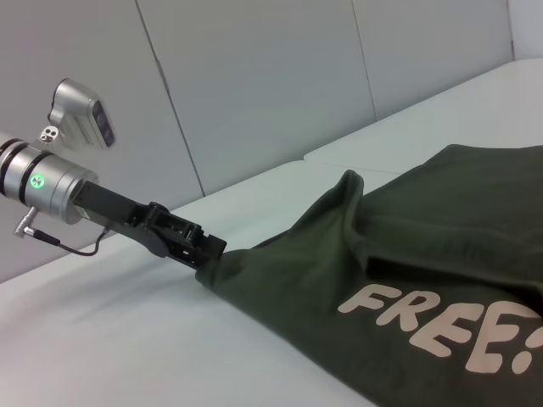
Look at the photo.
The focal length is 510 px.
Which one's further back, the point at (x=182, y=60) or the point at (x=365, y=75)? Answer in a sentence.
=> The point at (x=365, y=75) is the more distant one.
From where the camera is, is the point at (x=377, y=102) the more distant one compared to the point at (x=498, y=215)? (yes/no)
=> Yes
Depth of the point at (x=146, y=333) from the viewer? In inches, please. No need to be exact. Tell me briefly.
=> About 19 inches from the camera.
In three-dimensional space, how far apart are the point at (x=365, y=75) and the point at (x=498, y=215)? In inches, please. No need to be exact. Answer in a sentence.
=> The distance is about 22 inches.
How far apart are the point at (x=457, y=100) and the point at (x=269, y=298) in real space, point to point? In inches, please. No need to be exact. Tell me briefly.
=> Estimated: 27 inches.
